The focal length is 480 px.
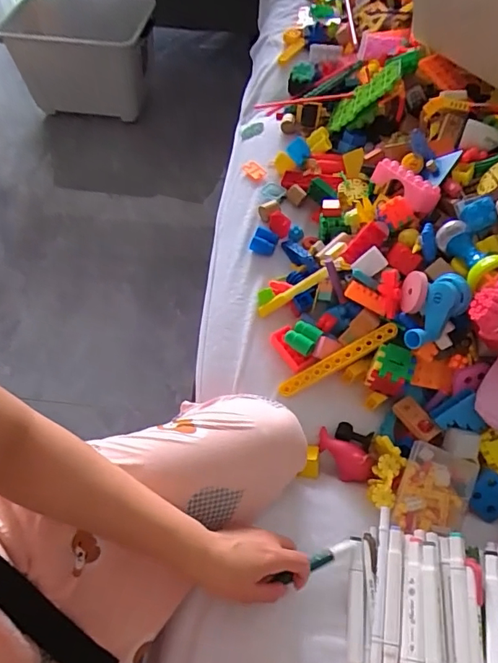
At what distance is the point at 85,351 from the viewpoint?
1169 mm

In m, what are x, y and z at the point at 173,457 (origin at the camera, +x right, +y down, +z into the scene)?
(-0.084, 0.138, 0.525)

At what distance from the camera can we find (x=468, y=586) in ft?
1.604

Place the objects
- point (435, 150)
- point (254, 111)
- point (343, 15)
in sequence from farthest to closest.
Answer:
point (343, 15) → point (254, 111) → point (435, 150)

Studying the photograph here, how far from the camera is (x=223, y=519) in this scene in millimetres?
534

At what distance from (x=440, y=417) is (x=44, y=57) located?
155.9 centimetres

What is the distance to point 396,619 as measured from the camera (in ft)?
1.630

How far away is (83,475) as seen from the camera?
17.53 inches

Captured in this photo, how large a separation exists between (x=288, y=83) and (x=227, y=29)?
2.522ft

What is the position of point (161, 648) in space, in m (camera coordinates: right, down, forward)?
(-0.097, 0.354, 0.535)

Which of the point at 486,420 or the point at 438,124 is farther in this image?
the point at 438,124

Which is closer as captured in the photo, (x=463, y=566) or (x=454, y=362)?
(x=463, y=566)

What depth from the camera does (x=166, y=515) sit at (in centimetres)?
46.9

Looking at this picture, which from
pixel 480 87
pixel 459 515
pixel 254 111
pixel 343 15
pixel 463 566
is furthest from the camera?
pixel 343 15

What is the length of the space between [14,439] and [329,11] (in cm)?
120.3

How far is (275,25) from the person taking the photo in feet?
3.998

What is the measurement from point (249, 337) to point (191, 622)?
0.374m

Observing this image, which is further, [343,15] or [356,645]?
[343,15]

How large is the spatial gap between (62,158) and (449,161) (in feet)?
4.593

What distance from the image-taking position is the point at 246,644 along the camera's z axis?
523 millimetres

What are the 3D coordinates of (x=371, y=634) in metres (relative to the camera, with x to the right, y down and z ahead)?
(0.128, 0.317, 0.500)

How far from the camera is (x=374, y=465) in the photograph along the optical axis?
2.028 ft

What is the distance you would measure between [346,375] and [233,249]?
298 millimetres
